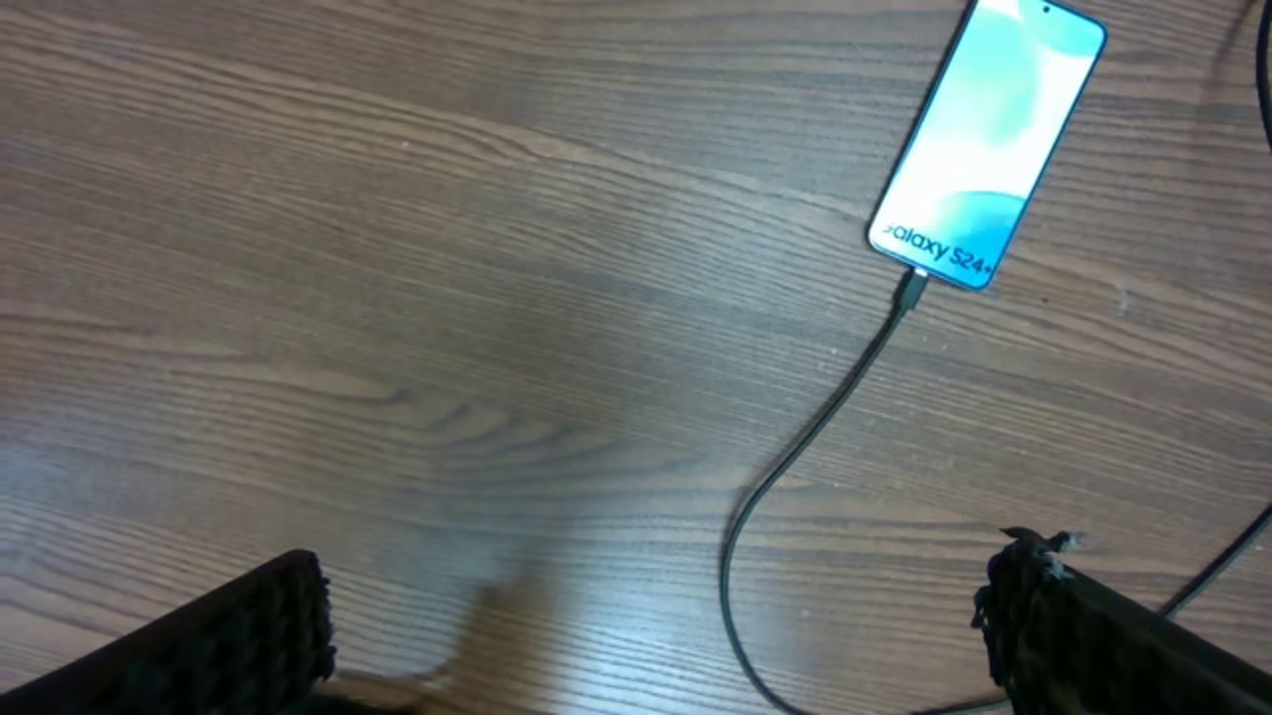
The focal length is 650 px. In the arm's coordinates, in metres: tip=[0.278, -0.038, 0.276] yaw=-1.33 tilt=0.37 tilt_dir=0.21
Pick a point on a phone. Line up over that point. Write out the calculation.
Phone: pixel (1022, 60)
Where the gripper would land: (629, 372)
Offset right in the picture ~ 0.213 m
Offset up in the picture ~ 0.176 m
Picture right, in the arm's axes = (cos(yaw), sin(yaw)) = (cos(-1.33), sin(-1.33)) = (0.238, -0.971)
Picture up, in the arm's axes = (-sin(yaw), cos(yaw)) = (0.971, 0.238)
Move = offset right * picture right + offset up * picture up = 0.213 * (0.238, -0.971) + 0.176 * (0.971, 0.238) = (0.222, -0.165) m
Target = tip + move = (0.278, -0.038) + (0.222, -0.165) = (0.500, -0.203) m
Distance to move = sqrt(0.222**2 + (-0.165)**2) = 0.277 m
Lined up to begin with (within 0.02 m)? 0.277 >= 0.02, so no
